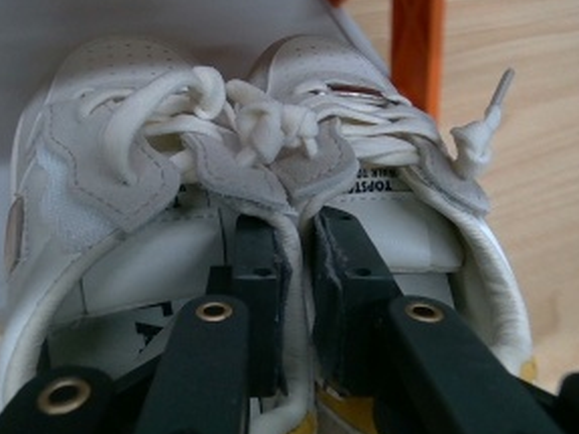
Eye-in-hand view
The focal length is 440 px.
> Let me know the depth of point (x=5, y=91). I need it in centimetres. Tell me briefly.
The depth of point (x=5, y=91) is 19.6cm.
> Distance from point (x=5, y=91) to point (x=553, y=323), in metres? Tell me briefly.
The distance from point (x=553, y=323) to point (x=5, y=91) is 0.266m.
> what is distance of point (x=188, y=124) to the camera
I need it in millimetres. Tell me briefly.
Measured from the camera, point (x=188, y=124) is 103mm away.
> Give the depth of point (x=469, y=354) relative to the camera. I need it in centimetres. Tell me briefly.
Seen from the camera, point (x=469, y=354) lies at a depth of 6.3cm.
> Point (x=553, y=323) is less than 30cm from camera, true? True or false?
True.
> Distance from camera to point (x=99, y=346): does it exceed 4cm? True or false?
True.
